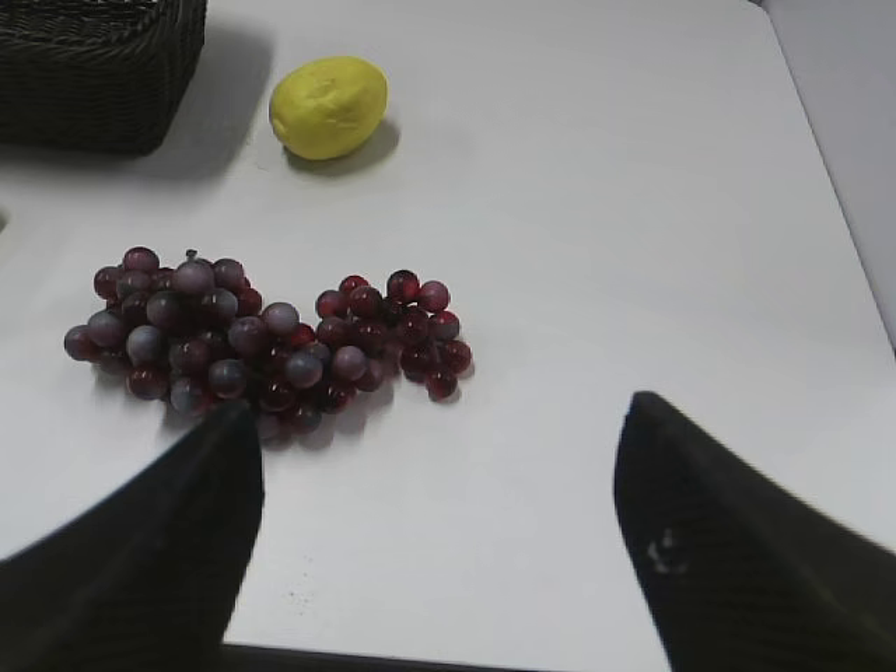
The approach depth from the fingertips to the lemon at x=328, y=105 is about 35.4 centimetres.
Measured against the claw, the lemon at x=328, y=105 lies left.
